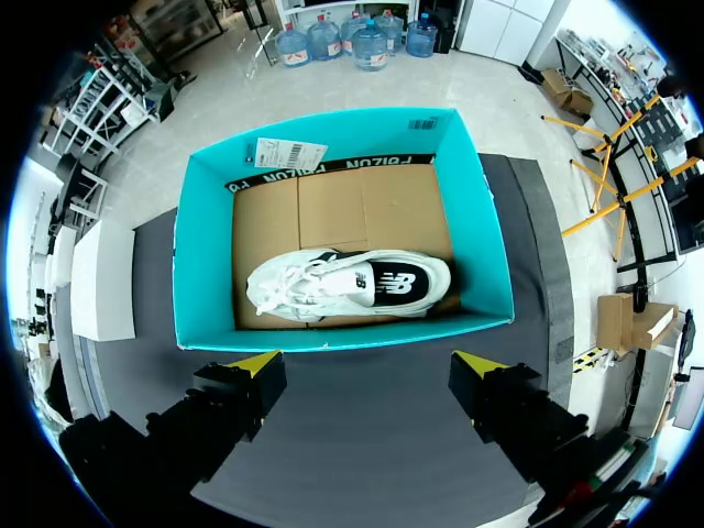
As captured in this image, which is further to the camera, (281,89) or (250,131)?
(281,89)

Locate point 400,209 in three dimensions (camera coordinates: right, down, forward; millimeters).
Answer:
(55, -104, 383)

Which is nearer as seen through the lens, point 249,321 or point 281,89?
point 249,321

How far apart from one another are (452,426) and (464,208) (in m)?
0.38

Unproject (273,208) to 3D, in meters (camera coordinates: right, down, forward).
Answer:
(-0.173, -0.114, 0.386)

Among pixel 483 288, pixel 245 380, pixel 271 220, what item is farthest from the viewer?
pixel 271 220

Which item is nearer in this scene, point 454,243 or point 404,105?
point 454,243

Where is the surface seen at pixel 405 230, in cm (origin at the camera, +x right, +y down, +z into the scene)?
(6.1, -6.7, 37.7)

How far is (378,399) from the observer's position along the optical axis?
0.34m

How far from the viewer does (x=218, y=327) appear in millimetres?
303

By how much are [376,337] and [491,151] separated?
5.248 ft

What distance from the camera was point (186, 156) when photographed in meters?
1.32

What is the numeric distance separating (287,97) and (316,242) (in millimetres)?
1744

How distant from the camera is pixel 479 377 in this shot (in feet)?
0.24

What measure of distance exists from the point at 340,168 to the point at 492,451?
64.5cm

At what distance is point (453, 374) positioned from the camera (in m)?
0.10

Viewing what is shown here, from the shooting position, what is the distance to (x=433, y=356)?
0.35m

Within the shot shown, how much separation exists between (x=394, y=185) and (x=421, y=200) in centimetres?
5.6

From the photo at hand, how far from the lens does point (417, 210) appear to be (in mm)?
381

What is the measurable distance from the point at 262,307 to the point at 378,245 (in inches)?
8.05

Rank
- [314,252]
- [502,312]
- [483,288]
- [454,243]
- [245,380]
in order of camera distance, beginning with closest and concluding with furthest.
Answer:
[245,380] < [502,312] < [483,288] < [314,252] < [454,243]

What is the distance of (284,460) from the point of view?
32.5 centimetres

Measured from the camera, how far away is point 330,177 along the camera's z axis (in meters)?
0.39
